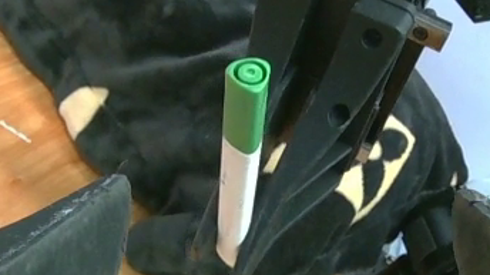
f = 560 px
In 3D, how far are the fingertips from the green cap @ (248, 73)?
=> approx. 1.3 in
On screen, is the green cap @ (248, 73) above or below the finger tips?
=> above
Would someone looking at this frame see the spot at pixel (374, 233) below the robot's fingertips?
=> yes
